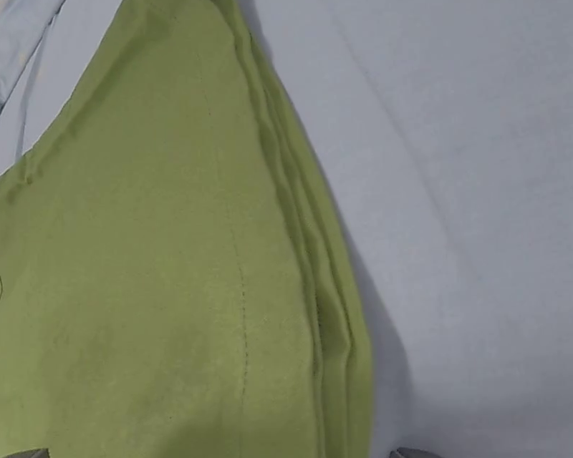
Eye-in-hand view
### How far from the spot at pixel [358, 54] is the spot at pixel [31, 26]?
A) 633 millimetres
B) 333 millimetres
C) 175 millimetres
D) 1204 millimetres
A)

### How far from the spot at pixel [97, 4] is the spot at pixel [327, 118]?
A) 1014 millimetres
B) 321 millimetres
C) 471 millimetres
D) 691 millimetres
B)

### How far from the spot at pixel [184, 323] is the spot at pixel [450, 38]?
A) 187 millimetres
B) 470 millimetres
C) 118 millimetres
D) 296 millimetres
C)

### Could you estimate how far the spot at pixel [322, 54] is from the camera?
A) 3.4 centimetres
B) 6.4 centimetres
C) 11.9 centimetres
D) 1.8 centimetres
C)

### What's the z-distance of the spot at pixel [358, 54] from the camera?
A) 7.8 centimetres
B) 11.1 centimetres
B)

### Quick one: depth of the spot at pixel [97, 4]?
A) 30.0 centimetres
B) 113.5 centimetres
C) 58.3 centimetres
A)

